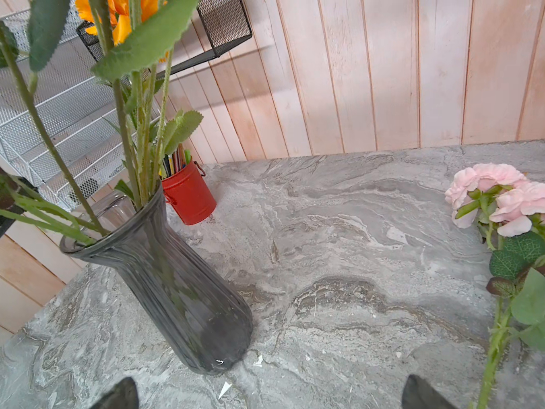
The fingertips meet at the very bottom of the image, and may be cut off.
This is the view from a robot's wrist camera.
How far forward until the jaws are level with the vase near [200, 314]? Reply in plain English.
Ignoring sideways offset, the vase near [200, 314] is ahead of the fingertips along the gripper's axis by 16.0 centimeters.

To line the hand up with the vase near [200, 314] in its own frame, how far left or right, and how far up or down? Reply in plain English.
The in-plane displacement from the gripper axis to the vase near [200, 314] amounts to 7.8 centimeters left and 10.9 centimeters down.

